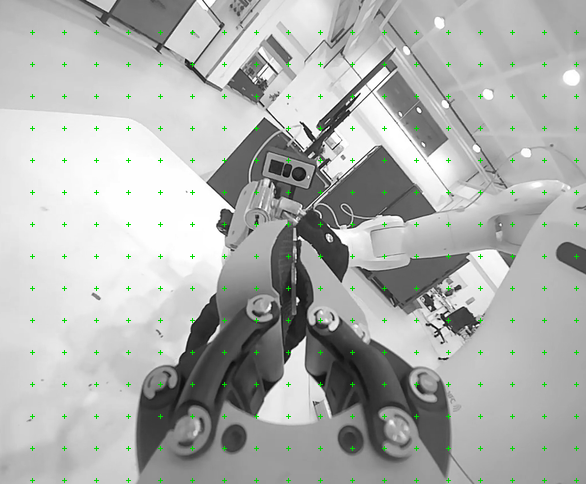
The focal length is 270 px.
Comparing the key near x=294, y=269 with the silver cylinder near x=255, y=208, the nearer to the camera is the key.
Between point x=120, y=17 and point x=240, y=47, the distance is 6.7 feet.
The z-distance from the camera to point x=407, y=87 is 20.0 feet.
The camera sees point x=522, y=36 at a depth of 11.1 feet.
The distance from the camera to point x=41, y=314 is 0.8 feet.
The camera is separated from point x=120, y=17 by 11.1 feet.
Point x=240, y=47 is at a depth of 15.9 feet.
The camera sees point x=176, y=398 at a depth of 0.2 feet.
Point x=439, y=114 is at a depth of 20.3 feet.
